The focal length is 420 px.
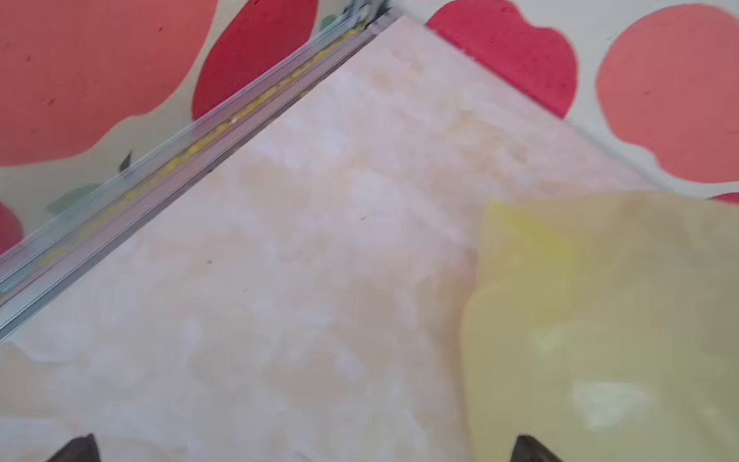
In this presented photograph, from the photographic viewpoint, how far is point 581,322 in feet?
1.10

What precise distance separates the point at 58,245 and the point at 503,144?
0.37 m

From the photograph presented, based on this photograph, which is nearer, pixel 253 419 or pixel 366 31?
pixel 253 419

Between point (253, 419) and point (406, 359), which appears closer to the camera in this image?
point (253, 419)

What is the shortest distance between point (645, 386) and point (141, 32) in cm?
39.6

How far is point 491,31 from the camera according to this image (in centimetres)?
48.9

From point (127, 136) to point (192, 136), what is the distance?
6.0cm

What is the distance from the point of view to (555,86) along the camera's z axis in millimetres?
495

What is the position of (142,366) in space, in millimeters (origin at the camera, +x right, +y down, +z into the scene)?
(-116, 64, 200)

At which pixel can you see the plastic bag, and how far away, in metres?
(687, 368), 0.354 metres

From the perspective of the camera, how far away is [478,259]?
329 millimetres

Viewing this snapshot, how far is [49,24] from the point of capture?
17.5 cm

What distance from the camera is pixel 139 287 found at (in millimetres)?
218

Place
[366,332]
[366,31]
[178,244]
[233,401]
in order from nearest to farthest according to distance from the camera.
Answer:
[233,401] < [178,244] < [366,332] < [366,31]

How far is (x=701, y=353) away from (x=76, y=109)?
46.9 centimetres

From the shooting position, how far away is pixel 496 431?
26.4cm

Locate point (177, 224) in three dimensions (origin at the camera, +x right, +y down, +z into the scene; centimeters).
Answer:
(-12.0, -0.4, 24.5)

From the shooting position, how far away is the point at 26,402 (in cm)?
17.3
